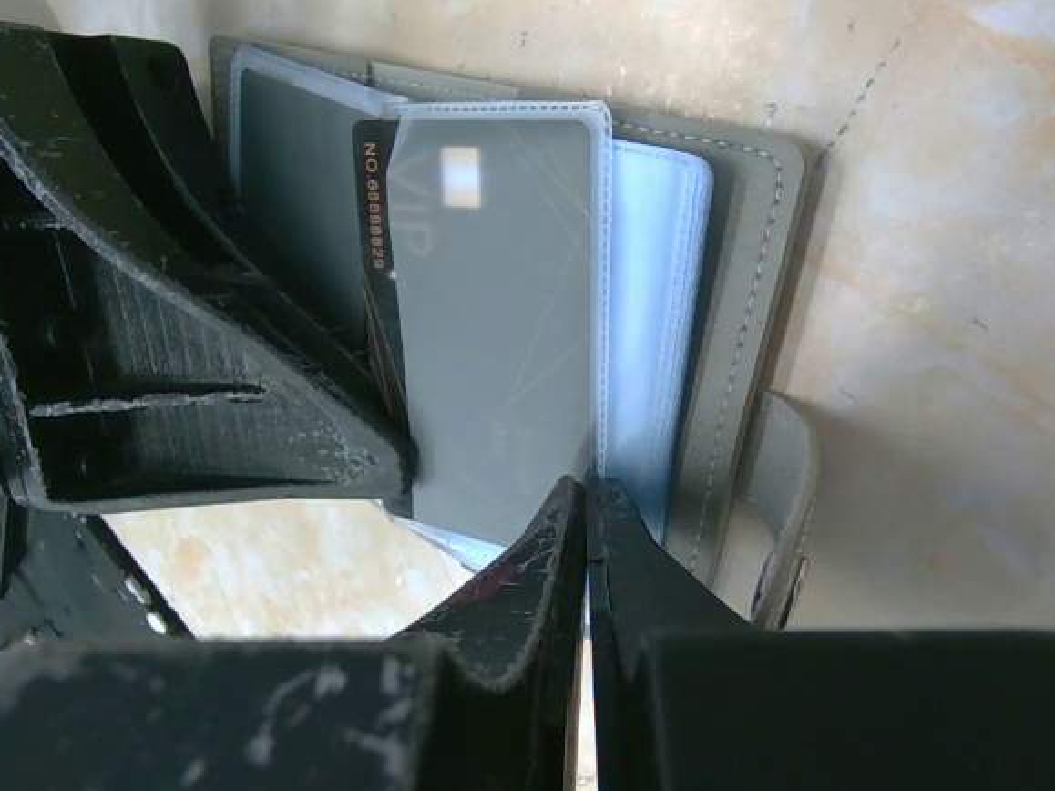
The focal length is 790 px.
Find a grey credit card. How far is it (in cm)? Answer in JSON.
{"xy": [480, 184], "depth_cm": 15.1}
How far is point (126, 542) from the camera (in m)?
0.287
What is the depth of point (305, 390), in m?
0.164
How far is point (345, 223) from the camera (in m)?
0.180
